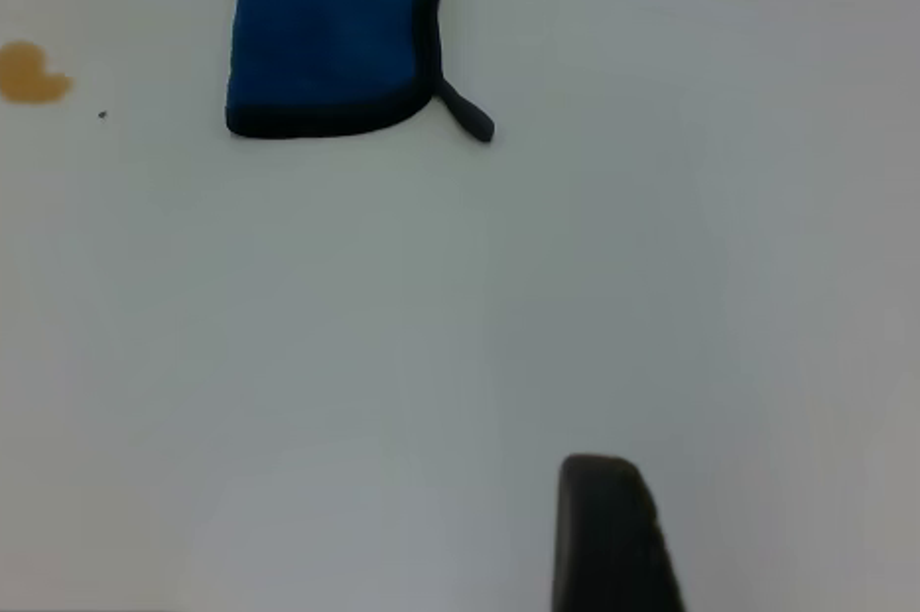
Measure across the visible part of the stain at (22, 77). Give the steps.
Actual span: about 3.0 cm
Edges: (3, 96), (44, 56)
Span in pixels = sqrt((44 - 3)^2 + (96 - 56)^2) = 57 px
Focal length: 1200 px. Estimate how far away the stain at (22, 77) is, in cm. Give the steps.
Distance = focal length * actual span / span in pixels = 1200 * 3.0 / 57 = 63.2 cm
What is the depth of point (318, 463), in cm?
49.8
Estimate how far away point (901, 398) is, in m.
0.496
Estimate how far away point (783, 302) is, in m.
0.522
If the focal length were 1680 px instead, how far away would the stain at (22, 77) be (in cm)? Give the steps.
Distance = focal length * actual span / span in pixels = 1680 * 3.0 / 57 = 88.4 cm
